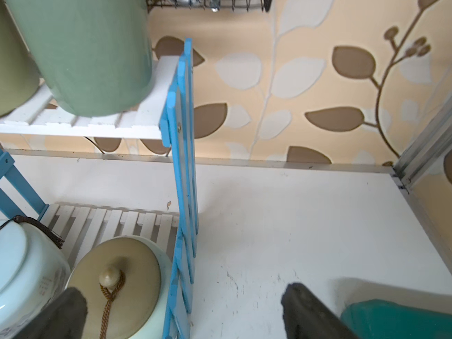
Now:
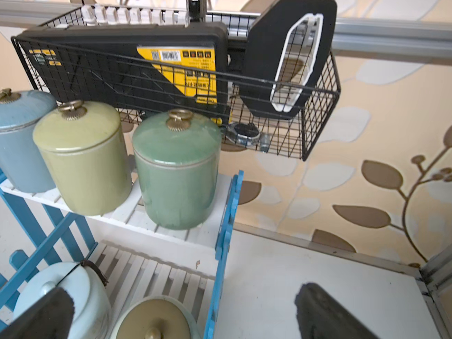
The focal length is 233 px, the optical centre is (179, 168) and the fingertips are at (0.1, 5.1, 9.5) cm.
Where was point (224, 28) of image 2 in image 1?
out of view
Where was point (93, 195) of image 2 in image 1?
out of view
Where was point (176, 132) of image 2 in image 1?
out of view
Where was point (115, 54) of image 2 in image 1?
out of view
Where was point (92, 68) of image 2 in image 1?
out of view
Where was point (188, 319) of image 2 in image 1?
[155, 252]
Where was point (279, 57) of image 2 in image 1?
out of view
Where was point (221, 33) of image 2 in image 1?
out of view
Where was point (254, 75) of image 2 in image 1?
out of view
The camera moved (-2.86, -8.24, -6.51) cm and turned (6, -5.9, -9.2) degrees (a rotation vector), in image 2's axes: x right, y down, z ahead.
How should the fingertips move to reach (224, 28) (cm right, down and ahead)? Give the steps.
Same point in image 1: out of view, so can't triangulate
Depth: about 22.6 cm
Right of the camera: about 4.3 cm
Down from the camera: about -12.7 cm
Offset = (right, down, depth) - fingertips = (4.3, -12.7, 22.6) - (0.1, 5.1, 9.5) = (4.2, -17.8, 13.1) cm
Between the fingers? no
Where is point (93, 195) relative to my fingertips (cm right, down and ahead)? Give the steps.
Same point in image 1: out of view, so can't triangulate
Depth: about 23.5 cm
Right of the camera: about -8.8 cm
Down from the camera: about 2.5 cm
Offset = (right, down, depth) - fingertips = (-8.8, 2.5, 23.5) - (0.1, 5.1, 9.5) = (-8.9, -2.6, 14.0) cm
Between the fingers? no
